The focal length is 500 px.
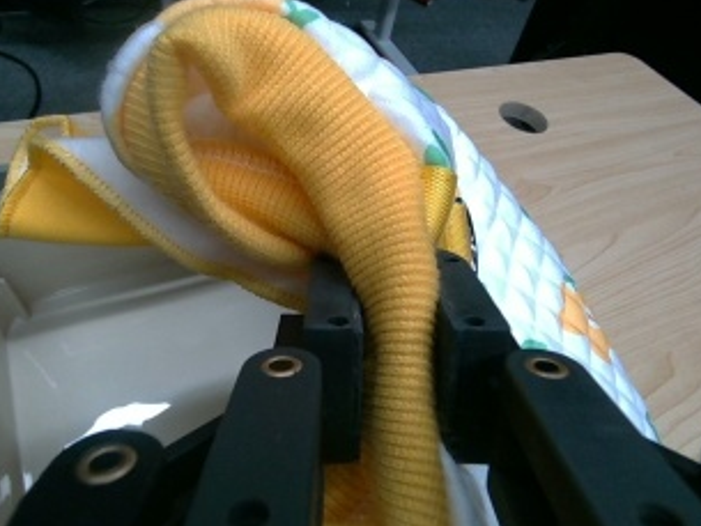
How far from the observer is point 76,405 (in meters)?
0.233

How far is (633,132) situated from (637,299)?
0.230 meters

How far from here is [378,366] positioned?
0.086 metres

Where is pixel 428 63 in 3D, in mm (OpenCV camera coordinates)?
(282, -727, 1814)

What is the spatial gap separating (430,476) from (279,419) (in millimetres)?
33

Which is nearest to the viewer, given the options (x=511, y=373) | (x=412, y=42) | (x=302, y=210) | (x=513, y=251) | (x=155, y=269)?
(x=511, y=373)

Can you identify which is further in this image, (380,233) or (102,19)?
(102,19)

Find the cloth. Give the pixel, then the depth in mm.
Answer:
(355, 212), 88 mm

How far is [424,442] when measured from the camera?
0.081 m

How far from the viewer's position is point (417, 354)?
8.4 cm

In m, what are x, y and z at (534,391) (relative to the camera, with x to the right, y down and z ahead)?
(0.024, 0.017, 0.066)

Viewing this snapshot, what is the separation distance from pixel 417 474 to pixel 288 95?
0.067 meters

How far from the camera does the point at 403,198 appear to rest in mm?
88

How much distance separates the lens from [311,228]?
9.7 centimetres

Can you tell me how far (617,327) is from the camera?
0.344 metres

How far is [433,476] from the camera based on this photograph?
8.0 centimetres

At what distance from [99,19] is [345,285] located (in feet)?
6.096

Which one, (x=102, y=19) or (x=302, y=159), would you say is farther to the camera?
(x=102, y=19)
